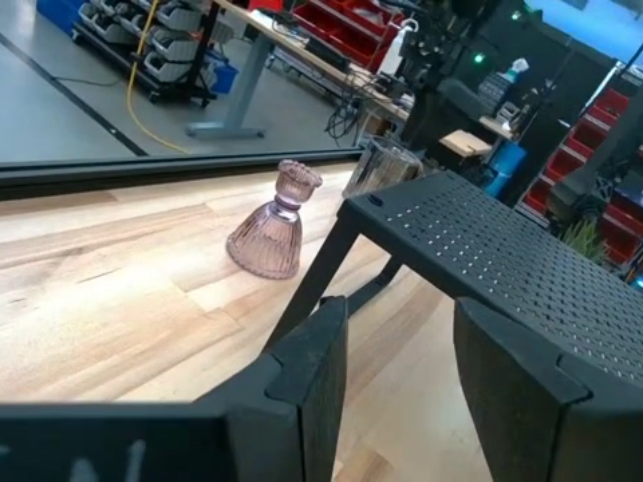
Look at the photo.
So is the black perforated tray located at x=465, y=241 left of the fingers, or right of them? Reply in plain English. To bring the tool in line with the black perforated tray located at x=465, y=241, nudge it right.
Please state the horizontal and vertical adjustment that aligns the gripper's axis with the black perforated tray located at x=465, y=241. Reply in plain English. The in-plane displacement from the gripper axis to the black perforated tray located at x=465, y=241 amounts to 5 cm right and 3 cm down.
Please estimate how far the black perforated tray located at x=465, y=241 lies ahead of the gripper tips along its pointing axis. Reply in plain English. Along the tool axis, the black perforated tray located at x=465, y=241 sits beyond the tool tip by 15 cm.
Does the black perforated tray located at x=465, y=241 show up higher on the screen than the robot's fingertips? Yes.
